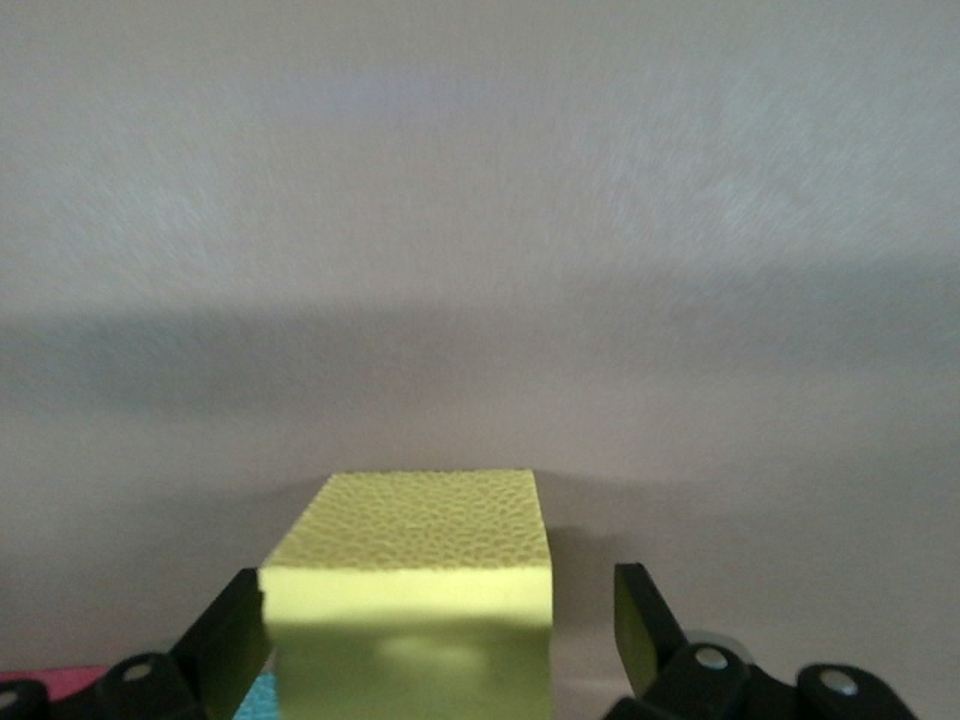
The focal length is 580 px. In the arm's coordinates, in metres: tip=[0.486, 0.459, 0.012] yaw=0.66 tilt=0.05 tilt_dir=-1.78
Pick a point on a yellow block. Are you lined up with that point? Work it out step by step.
Yellow block: at (413, 587)
Where the gripper would land: (445, 573)
Offset right in the image ≈ 0.000 m
Offset up in the image ≈ 0.024 m (measured parallel to the ground, though from here the point appears below the landing spot)
Image right, in the arm's axes = (cos(yaw), sin(yaw)) = (cos(0.66), sin(0.66)) = (0.790, 0.613)
Image up, in the arm's axes = (-sin(yaw), cos(yaw)) = (-0.613, 0.790)
Move = offset right × image right + offset up × image up = 0.000 × (0.790, 0.613) + 0.024 × (-0.613, 0.790) = (-0.015, 0.019) m
Target = tip + move = (0.486, 0.459) + (-0.015, 0.019) = (0.471, 0.478) m
Length of the move = √((-0.015)² + 0.019²) = 0.024 m
Lined up (within 0.02 m)? 0.024 ≥ 0.02, so no
